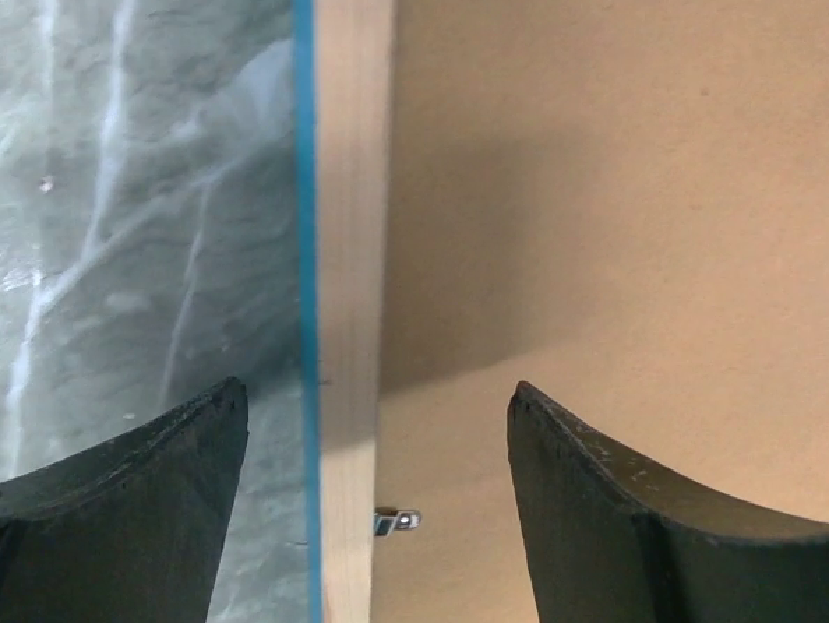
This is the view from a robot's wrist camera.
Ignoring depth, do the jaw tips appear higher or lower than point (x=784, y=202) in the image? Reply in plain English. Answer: In the image, the jaw tips appear lower than point (x=784, y=202).
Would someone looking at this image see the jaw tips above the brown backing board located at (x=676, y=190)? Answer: No.
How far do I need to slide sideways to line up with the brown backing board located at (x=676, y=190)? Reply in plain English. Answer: 8.0 cm right or so.
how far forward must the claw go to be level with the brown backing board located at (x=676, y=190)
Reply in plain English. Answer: The brown backing board located at (x=676, y=190) is 5.0 cm ahead.
